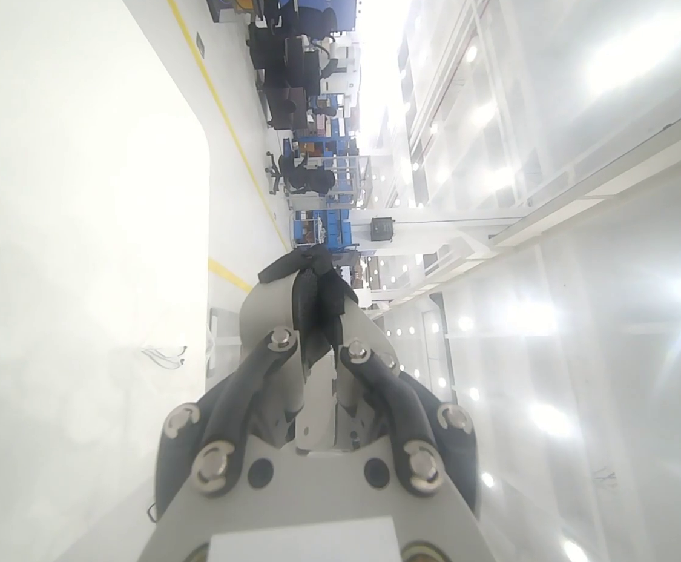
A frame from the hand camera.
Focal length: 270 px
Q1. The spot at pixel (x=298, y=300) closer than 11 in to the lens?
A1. Yes

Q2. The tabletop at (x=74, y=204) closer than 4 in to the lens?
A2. No

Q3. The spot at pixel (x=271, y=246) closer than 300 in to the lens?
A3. Yes

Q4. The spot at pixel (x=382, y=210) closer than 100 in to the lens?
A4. No

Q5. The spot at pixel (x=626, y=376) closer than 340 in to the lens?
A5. Yes

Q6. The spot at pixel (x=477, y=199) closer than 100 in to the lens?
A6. No

